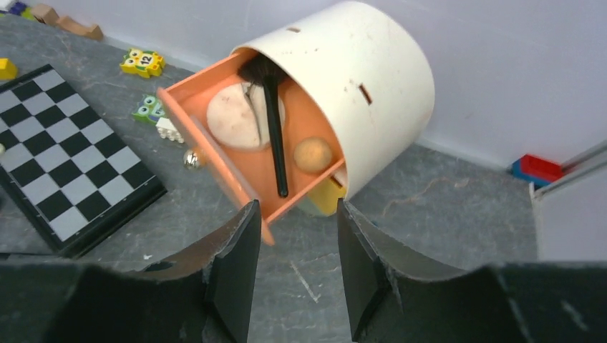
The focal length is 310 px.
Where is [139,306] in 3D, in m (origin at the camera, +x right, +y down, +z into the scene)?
(-0.023, 0.019, 0.044)

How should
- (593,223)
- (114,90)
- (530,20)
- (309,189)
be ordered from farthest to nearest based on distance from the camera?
1. (114,90)
2. (593,223)
3. (530,20)
4. (309,189)

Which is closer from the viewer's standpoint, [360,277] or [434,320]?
[434,320]

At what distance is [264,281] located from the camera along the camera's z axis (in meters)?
0.451

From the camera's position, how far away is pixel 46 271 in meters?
0.033

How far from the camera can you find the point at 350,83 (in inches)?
12.32

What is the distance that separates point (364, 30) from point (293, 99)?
11.1 cm

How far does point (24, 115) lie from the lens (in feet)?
1.581

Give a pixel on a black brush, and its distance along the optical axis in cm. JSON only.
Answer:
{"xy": [274, 132], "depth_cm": 32.7}

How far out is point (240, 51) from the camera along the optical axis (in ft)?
1.197

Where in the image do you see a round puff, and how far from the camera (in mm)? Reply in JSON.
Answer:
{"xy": [232, 118], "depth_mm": 344}

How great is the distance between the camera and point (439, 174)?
57.4 cm

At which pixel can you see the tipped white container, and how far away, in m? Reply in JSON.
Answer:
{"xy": [358, 78], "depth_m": 0.318}

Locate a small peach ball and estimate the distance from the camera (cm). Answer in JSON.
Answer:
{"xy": [313, 153], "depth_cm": 31.0}

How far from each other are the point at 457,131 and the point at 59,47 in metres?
0.786

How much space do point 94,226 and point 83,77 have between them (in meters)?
0.321

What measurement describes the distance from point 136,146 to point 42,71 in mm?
208

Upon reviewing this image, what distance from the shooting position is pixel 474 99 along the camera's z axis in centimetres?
50.6

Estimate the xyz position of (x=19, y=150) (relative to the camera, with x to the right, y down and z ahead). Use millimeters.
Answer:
(-419, -33, 455)

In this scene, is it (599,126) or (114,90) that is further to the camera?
(114,90)

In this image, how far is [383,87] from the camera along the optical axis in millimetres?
329
